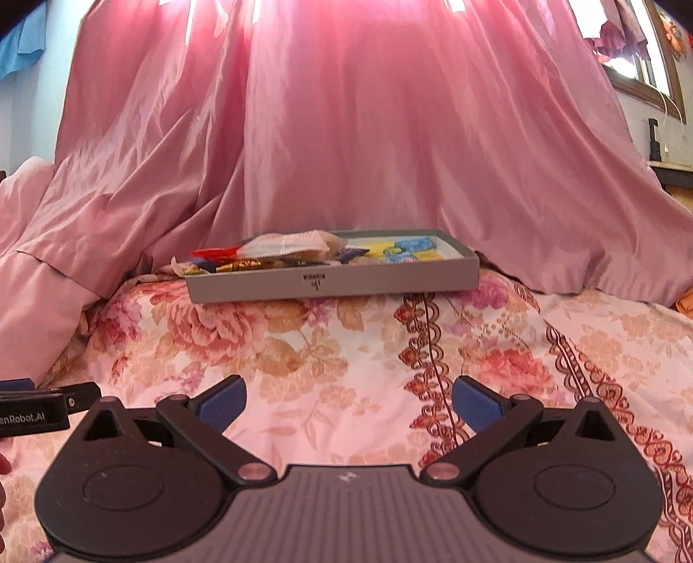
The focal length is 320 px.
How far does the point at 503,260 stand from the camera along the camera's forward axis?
524mm

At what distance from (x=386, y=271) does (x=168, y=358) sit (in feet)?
0.96

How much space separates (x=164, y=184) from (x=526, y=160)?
70.8cm

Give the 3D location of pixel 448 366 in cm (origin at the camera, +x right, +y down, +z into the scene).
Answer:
(10.4, 6.9, 32.5)

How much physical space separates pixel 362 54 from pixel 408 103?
14.3 centimetres

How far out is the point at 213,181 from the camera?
22.11 inches

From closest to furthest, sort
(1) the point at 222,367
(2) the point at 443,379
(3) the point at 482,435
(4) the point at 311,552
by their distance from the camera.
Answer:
(4) the point at 311,552
(3) the point at 482,435
(2) the point at 443,379
(1) the point at 222,367

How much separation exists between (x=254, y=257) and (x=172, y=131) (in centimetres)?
46.8

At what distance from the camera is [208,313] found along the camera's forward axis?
375mm

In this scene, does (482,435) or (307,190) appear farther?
(307,190)

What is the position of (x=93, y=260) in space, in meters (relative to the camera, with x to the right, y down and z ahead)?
(-0.378, -0.059, 0.359)

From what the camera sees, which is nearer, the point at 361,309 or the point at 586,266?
the point at 361,309

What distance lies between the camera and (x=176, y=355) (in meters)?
0.36

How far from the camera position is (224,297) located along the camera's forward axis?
0.36 meters

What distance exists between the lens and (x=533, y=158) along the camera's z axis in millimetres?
483

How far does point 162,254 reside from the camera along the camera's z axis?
0.47 meters

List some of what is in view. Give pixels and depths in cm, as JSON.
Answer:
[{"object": "white wrapper", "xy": [288, 247], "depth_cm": 33.4}, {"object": "floral bedspread", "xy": [347, 347], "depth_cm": 35.7}, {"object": "shallow grey tray", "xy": [334, 284], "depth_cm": 34.0}, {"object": "pink curtain", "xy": [368, 130], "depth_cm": 54.1}]

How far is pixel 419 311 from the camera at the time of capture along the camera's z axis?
354 mm
